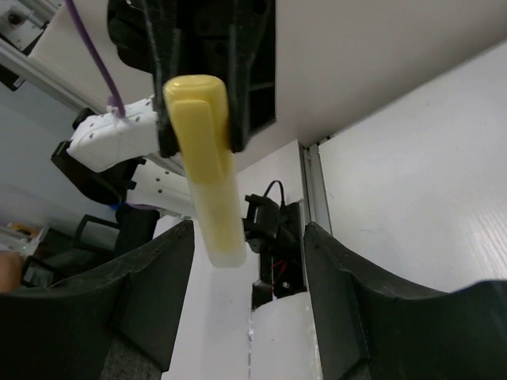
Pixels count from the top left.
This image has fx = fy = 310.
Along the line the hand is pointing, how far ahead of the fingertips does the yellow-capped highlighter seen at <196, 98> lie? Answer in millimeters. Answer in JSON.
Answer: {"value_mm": 19}
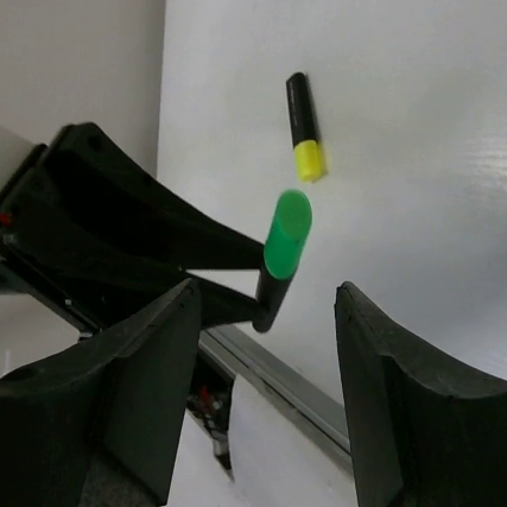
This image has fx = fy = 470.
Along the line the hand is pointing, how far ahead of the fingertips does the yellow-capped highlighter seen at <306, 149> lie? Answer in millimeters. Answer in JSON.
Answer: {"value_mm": 251}
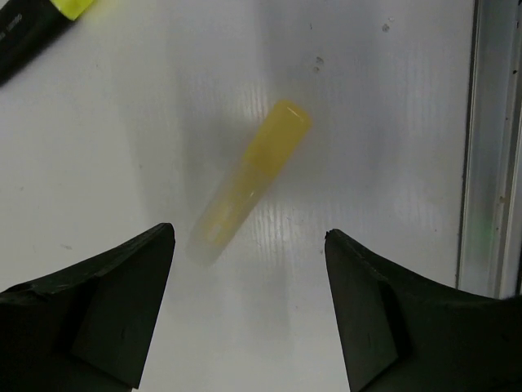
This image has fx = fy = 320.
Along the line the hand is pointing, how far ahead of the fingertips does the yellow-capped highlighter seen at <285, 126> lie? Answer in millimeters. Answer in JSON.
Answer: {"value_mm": 72}
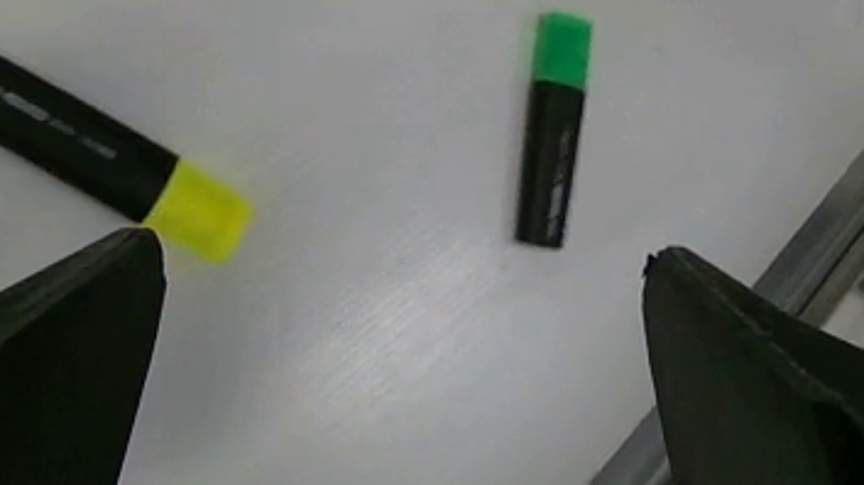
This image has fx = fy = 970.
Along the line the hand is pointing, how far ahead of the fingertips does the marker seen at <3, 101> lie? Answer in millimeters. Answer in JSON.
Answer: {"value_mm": 118}
